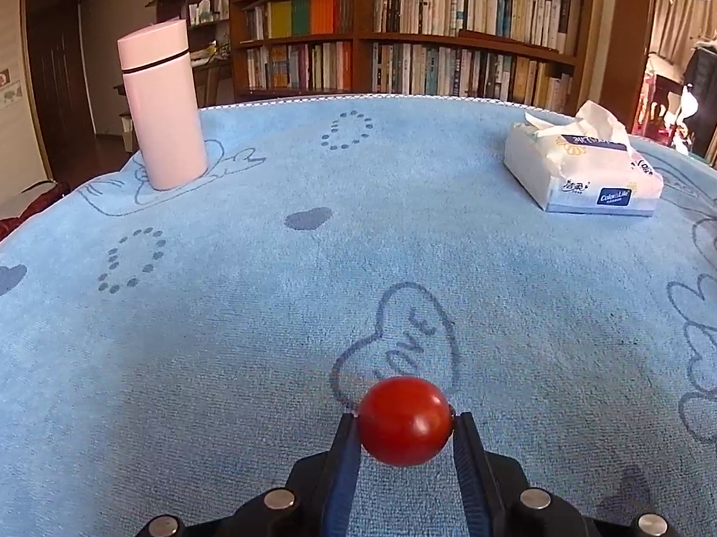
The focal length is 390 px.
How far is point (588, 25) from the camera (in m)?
0.773
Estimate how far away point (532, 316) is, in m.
0.206
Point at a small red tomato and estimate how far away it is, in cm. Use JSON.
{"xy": [405, 417], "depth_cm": 10.9}
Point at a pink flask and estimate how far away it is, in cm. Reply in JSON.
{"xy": [153, 54], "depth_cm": 21.1}
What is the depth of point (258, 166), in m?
0.326
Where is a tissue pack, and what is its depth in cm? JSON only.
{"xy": [582, 167], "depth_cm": 26.6}
